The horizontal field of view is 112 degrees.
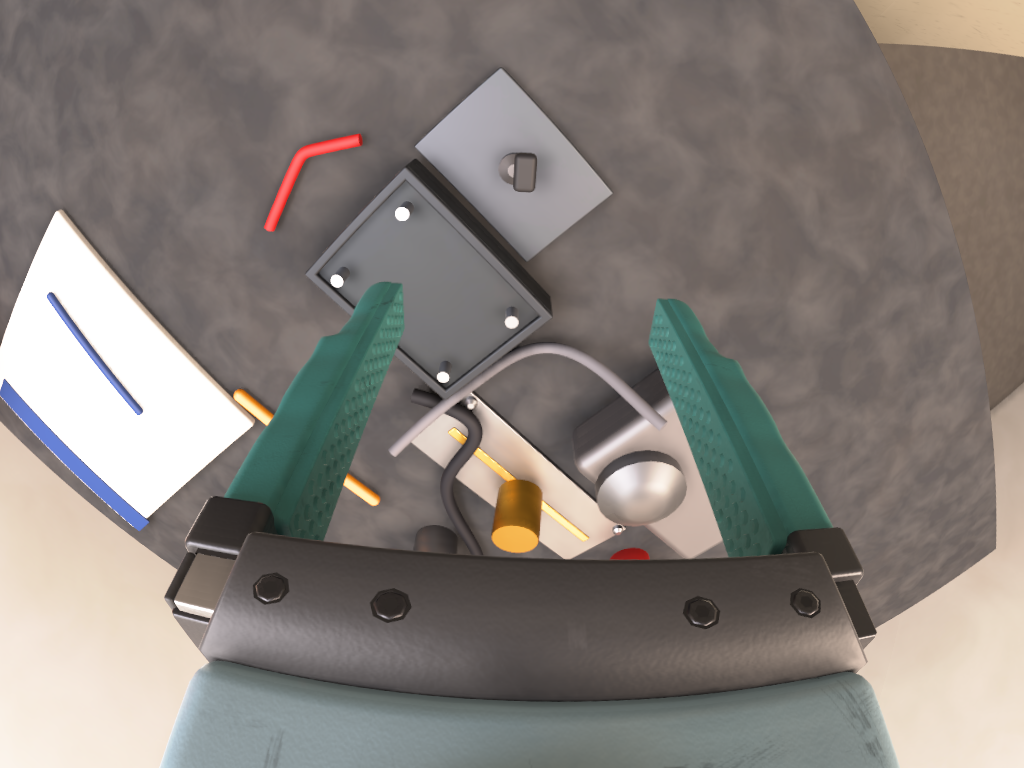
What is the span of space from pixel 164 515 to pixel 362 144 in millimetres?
587

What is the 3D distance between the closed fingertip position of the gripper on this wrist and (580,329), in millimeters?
293

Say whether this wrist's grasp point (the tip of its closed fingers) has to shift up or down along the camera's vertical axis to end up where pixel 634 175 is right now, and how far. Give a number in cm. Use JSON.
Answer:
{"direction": "up", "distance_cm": 13.9}

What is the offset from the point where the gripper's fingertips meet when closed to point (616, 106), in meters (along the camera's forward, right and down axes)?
(0.182, 0.072, -0.184)

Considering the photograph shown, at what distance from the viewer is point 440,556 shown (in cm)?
6.3

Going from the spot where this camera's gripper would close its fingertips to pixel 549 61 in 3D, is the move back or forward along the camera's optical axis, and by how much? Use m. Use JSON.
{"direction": "forward", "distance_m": 0.165}

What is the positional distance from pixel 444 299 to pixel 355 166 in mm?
129

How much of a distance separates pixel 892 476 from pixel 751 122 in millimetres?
495

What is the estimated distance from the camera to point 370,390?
128mm

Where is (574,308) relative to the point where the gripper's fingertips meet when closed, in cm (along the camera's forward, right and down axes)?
(27.6, 4.8, -4.1)

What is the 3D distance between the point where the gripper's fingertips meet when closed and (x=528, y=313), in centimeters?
24.3

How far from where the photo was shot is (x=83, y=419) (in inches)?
20.13

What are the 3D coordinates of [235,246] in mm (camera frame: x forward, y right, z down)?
(411, -245, -122)

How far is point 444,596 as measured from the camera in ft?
0.189

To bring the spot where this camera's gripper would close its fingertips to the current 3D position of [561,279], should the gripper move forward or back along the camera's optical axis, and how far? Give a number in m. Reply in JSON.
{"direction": "forward", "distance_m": 0.261}

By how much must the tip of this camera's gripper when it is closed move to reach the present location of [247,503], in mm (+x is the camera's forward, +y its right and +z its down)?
(-90, -48, 42)

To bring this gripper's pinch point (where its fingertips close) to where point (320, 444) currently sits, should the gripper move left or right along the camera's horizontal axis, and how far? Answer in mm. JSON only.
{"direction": "left", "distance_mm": 42}

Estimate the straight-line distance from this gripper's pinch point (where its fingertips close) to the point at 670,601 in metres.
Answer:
0.120

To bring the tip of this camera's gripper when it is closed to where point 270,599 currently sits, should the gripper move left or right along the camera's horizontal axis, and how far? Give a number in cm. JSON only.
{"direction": "left", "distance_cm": 3.4}

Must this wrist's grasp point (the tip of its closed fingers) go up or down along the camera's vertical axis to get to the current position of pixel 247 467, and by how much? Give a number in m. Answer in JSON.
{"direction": "down", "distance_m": 0.038}
